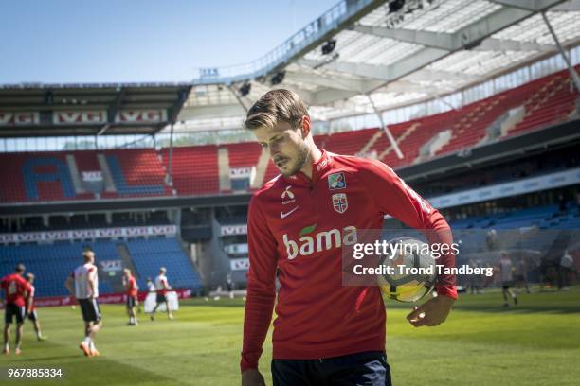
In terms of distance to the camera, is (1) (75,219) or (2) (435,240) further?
(1) (75,219)

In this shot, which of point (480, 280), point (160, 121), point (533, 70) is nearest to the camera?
point (480, 280)

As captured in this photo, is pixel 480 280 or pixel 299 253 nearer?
pixel 299 253

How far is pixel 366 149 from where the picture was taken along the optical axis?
66.4m

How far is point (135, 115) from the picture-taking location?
6381 centimetres

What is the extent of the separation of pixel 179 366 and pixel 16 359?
485cm

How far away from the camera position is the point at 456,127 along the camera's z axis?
191 ft

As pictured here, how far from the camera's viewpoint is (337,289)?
13.1 feet

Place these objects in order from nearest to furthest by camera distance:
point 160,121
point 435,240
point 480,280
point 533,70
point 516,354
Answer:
point 435,240 < point 480,280 < point 516,354 < point 533,70 < point 160,121

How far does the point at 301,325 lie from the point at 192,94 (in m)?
59.7

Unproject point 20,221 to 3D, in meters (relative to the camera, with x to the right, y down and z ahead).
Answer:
(-23.03, 2.47, 67.81)

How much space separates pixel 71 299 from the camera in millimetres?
59688

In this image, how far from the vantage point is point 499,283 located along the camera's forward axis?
5984mm

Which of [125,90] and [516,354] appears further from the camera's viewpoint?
[125,90]

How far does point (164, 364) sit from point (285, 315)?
11307 mm

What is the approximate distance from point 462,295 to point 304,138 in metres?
30.4

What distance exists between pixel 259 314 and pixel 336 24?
39.7 m

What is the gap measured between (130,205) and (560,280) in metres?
63.7

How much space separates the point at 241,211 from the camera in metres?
74.0

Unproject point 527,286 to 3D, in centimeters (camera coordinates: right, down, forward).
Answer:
(224, 88, 750)

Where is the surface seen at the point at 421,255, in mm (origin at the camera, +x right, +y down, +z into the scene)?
(661, 317, 3996)

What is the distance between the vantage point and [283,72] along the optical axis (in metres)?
53.2

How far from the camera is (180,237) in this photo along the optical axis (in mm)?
70625
